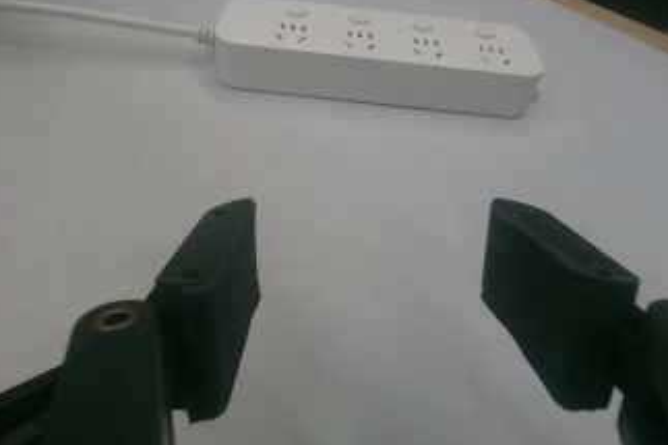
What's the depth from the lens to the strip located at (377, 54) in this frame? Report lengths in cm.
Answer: 26.4 centimeters.
